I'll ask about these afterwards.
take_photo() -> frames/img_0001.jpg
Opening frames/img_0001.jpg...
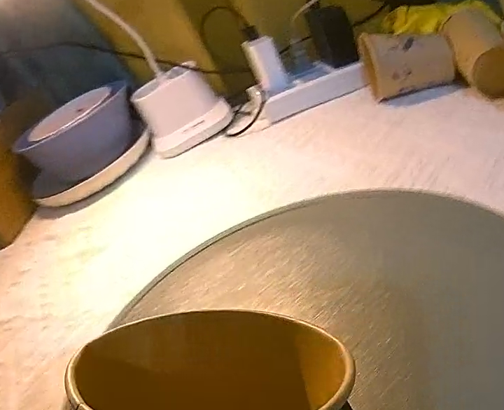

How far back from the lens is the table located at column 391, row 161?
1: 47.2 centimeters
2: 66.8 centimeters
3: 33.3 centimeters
3: 33.3 centimeters
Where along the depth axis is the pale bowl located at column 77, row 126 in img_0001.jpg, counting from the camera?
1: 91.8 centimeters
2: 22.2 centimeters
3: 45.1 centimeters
3: 45.1 centimeters
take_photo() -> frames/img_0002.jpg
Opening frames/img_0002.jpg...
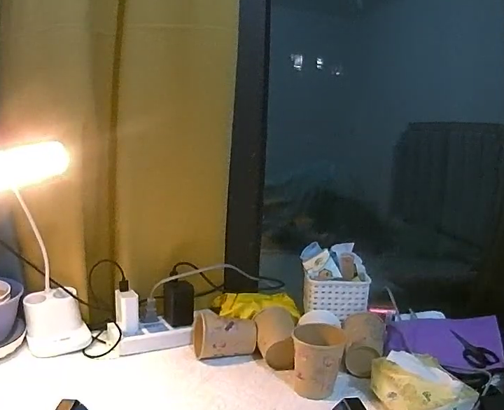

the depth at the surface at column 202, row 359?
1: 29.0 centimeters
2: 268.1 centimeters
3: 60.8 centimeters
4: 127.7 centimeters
3: 60.8 centimeters
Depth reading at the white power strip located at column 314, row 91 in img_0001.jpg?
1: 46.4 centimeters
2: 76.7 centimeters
1: 46.4 centimeters
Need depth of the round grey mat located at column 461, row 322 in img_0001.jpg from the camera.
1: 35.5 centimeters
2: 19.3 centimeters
2: 19.3 centimeters
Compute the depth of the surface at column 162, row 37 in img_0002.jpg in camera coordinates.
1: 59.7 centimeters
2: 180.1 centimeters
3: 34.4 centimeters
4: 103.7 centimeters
1: 59.7 centimeters
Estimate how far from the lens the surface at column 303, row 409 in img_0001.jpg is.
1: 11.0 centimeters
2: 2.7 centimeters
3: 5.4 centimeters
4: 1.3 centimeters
1: 11.0 centimeters
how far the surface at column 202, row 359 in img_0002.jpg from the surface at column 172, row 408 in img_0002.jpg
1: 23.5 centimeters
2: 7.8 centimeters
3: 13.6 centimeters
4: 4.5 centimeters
3: 13.6 centimeters
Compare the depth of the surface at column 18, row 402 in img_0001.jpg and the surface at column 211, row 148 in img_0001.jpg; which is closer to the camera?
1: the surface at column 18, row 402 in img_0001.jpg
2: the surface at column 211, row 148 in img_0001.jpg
1: the surface at column 18, row 402 in img_0001.jpg
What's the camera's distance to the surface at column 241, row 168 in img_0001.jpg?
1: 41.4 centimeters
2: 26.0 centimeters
1: 41.4 centimeters
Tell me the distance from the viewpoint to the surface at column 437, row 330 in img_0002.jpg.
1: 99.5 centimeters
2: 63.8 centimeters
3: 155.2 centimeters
2: 63.8 centimeters
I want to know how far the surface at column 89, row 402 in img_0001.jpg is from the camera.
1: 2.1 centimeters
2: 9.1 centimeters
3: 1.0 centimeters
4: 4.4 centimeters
2: 9.1 centimeters
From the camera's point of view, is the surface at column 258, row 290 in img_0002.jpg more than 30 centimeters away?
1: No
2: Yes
2: Yes
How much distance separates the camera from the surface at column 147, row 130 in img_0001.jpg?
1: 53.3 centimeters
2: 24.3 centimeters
1: 53.3 centimeters
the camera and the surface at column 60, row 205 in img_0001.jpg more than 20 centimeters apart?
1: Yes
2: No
1: Yes
